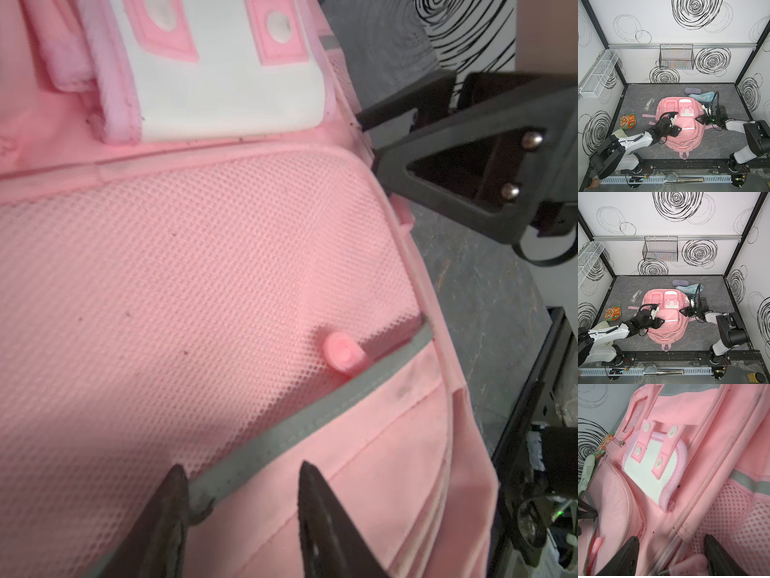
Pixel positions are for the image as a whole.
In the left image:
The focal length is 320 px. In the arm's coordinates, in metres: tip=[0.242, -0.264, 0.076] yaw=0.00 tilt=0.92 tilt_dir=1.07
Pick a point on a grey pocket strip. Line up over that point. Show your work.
Grey pocket strip: at (310, 418)
Spot straight below the gripper: (228, 476)
Gap right in the image ≈ 0.031 m
Gap up in the image ≈ 0.016 m
Image right, in the arm's axes = (cos(yaw), sin(yaw)) = (cos(0.00), sin(0.00)) = (1.000, 0.000)
Image up, in the arm's axes = (-sin(yaw), cos(yaw)) = (0.000, 1.000)
Move = gap right × image right + gap up × image up = 0.031 × (1.000, 0.000) + 0.016 × (0.000, 1.000) = (0.031, 0.016) m
Target = tip + move = (0.242, -0.264) + (0.031, 0.016) = (0.273, -0.248) m
Distance to move = √(0.031² + 0.016²) = 0.035 m
Already lined up (within 0.02 m)? 0.035 ≥ 0.02, so no
